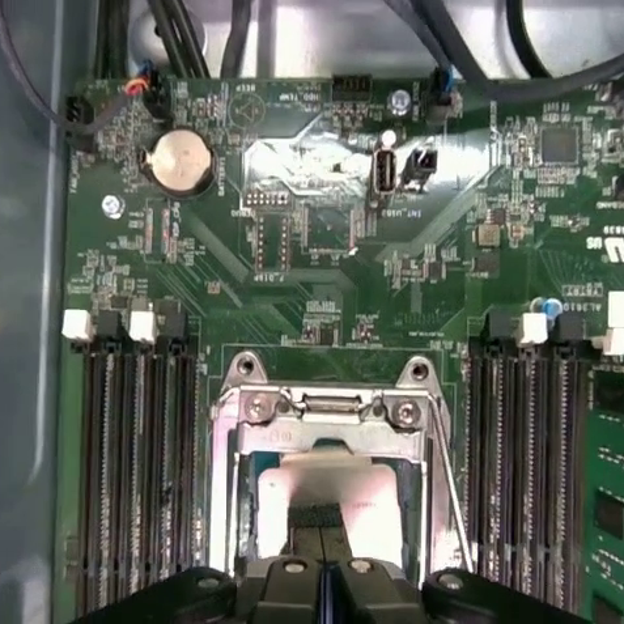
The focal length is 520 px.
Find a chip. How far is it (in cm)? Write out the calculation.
Position in the image: (557, 147)
Endpoints: (540, 145), (577, 145)
Size in the image = 577 - 540 = 37 px
True size: about 1.2 cm
Distance = focal length * true size / size in the image = 520 * 1.2 / 37 = 16.9 cm
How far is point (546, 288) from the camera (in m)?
0.166
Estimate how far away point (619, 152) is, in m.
0.166
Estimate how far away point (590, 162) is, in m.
0.166
